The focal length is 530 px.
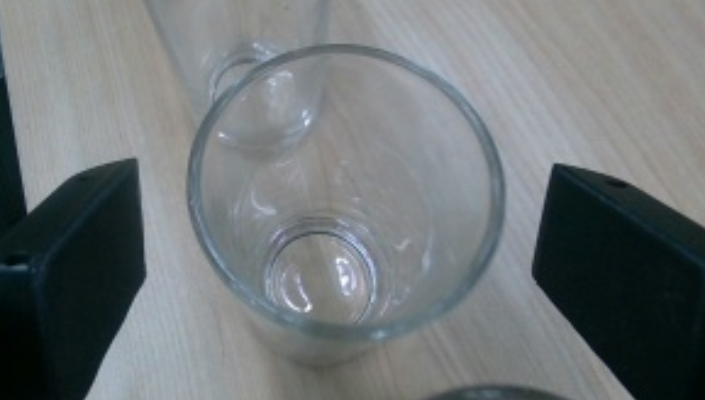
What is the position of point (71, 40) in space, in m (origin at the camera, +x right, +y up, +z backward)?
(-0.135, 0.077, -0.237)

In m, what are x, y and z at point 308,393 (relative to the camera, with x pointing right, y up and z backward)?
(-0.016, -0.070, -0.194)

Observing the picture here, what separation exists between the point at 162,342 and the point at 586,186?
0.160 meters

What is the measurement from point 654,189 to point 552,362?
0.089 meters

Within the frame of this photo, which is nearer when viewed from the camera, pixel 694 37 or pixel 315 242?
pixel 315 242

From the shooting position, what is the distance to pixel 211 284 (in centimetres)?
20.4

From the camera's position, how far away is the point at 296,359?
0.645ft

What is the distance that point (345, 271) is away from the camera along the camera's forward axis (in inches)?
8.14

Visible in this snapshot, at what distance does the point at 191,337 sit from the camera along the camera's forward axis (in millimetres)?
196

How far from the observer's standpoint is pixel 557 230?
9.9 cm

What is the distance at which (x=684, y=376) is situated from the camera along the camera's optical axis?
75mm

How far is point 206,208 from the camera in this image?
10.5 cm

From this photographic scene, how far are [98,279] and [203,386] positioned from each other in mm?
129

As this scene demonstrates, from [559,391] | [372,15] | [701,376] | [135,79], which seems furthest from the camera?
[372,15]

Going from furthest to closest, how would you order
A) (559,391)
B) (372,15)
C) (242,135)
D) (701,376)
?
(372,15) > (559,391) > (242,135) > (701,376)

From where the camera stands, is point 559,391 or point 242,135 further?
point 559,391

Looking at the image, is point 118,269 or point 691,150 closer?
point 118,269

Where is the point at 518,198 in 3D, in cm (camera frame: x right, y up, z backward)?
(6.8, 0.1, -23.0)

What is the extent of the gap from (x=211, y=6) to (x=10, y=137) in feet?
0.623

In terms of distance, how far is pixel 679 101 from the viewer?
0.256 meters

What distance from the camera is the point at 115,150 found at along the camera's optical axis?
0.720 ft

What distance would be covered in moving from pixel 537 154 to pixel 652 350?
0.168 m
